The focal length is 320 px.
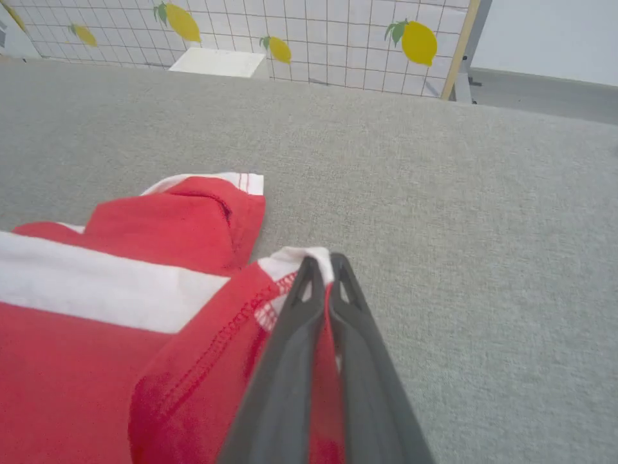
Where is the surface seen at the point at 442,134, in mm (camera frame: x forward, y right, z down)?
(274, 116, -85)

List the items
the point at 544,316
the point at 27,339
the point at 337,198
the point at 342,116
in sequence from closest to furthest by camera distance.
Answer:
the point at 27,339 < the point at 544,316 < the point at 337,198 < the point at 342,116

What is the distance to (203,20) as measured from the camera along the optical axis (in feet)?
2.63

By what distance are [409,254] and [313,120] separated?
0.525 ft

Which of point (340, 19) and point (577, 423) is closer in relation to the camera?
point (577, 423)

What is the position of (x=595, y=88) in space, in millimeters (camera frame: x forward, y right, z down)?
(827, 781, -391)

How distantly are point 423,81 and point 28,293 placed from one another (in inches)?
33.39

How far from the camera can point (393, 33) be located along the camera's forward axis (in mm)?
705

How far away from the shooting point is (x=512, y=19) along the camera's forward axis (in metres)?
0.76

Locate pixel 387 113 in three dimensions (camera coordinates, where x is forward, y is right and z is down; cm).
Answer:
(29.8, 7.4, -11.1)

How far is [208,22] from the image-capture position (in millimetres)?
799

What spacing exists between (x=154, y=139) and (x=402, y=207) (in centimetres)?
21.9

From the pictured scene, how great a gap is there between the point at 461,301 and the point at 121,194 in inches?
9.65

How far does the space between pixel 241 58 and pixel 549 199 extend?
2.672ft

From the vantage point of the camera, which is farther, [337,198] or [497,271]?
[337,198]

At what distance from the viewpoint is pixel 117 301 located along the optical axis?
141 mm

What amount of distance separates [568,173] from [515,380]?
0.578ft

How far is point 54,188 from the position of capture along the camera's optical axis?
0.25 meters

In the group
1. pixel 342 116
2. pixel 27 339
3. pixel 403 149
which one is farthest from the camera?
pixel 342 116

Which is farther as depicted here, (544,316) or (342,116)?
(342,116)

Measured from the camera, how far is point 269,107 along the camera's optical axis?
1.012ft

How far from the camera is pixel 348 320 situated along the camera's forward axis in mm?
75

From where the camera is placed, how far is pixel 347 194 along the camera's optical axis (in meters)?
0.23
